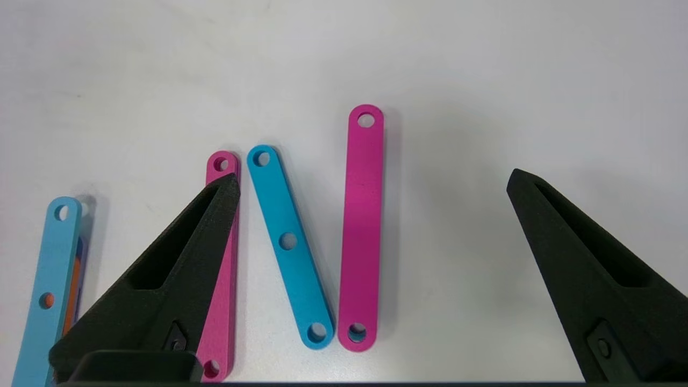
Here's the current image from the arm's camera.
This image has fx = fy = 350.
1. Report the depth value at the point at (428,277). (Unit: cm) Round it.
18 cm
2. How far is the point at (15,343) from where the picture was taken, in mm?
204 mm
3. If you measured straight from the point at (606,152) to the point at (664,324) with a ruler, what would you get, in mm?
153 mm
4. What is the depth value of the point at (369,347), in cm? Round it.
17 cm
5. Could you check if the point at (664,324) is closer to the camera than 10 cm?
Yep
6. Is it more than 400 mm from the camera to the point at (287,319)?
Nope
